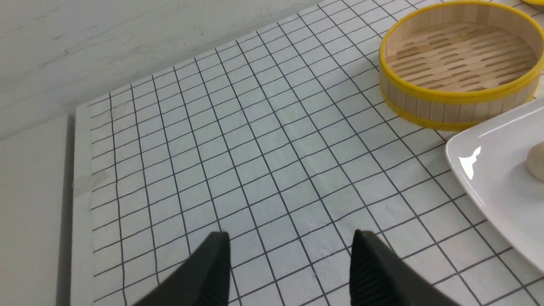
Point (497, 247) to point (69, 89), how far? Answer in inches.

It's about 32.1 inches.

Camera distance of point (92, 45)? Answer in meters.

Approximately 0.763 meters.

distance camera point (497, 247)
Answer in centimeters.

Close to 43.8 centimeters.

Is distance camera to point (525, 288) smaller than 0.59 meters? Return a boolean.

true

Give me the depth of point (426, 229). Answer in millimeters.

Somewhere near 475 millimeters.

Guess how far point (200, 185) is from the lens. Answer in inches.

Estimated at 24.2 inches.

